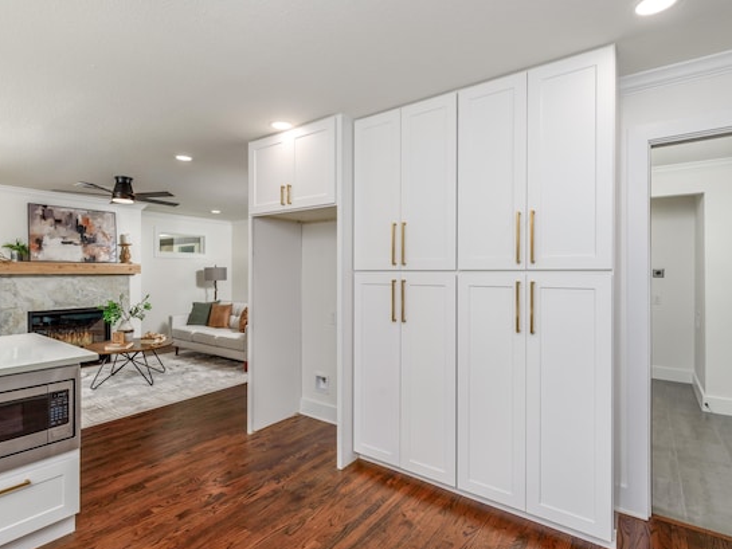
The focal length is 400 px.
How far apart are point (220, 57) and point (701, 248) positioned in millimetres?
4807

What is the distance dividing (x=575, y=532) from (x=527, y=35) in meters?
2.48

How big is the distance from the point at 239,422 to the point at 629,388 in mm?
3078

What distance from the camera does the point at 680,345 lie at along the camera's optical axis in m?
4.90

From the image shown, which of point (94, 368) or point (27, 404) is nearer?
point (27, 404)

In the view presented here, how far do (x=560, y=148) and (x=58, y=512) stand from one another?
10.4ft

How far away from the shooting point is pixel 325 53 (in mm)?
2034

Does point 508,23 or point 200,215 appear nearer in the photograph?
point 508,23

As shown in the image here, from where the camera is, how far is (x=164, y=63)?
211 centimetres

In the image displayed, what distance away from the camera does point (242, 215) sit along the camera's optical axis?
7.71 m

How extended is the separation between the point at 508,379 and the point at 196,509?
1.95m

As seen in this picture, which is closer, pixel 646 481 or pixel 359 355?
pixel 646 481

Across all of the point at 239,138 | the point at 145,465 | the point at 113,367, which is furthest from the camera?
the point at 113,367

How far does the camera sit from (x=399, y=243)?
2.67m

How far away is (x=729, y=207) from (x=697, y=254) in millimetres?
763

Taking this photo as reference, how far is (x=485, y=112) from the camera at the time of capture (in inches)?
92.0

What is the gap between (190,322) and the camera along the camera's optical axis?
6.93 m

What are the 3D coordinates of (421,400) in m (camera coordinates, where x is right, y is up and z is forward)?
(0.35, -0.82, 2.59)

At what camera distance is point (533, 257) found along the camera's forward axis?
2.16m

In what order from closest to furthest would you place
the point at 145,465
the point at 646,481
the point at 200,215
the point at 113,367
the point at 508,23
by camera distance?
1. the point at 508,23
2. the point at 646,481
3. the point at 145,465
4. the point at 113,367
5. the point at 200,215

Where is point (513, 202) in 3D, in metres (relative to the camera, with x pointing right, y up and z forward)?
(0.82, 0.40, 2.24)

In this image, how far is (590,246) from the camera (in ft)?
6.62

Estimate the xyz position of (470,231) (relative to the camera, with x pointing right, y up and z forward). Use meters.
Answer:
(0.62, 0.26, 2.38)
